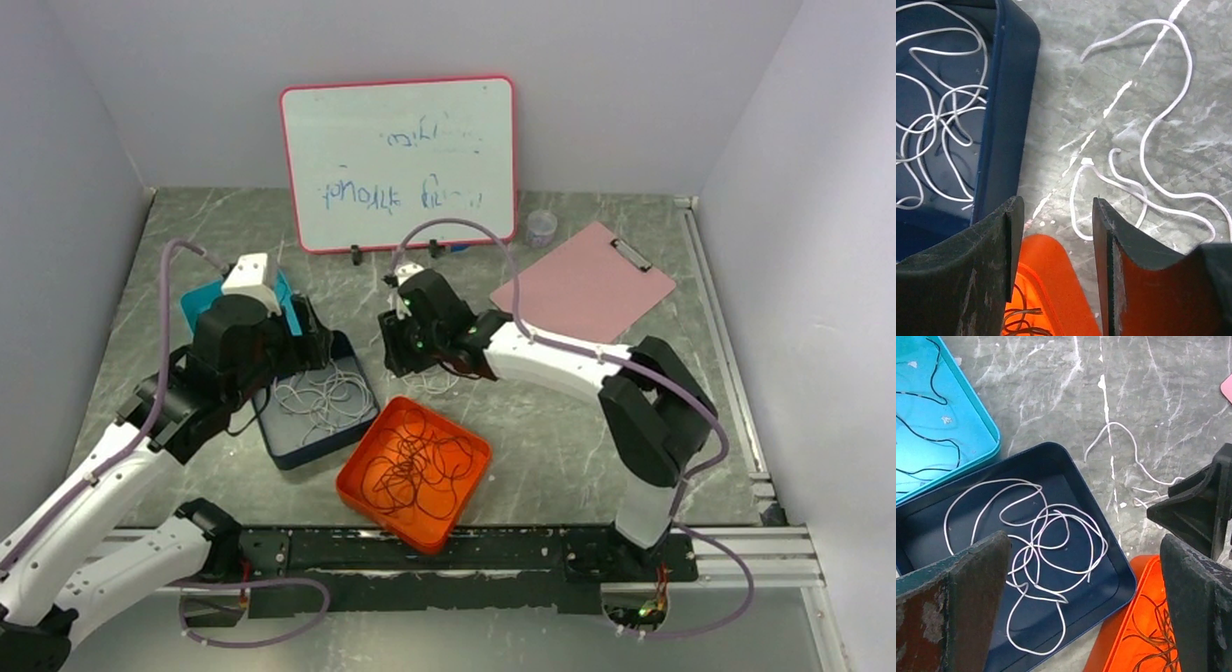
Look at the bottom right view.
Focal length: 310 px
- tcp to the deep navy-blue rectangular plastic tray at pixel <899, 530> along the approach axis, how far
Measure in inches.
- 3.4 inches.
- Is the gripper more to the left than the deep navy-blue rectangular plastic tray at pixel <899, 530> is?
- No.
